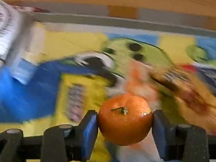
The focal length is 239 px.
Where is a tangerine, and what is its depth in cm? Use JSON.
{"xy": [125, 115], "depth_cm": 14.3}
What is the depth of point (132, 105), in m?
0.146
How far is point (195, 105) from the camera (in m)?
0.230
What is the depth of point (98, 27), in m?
0.369
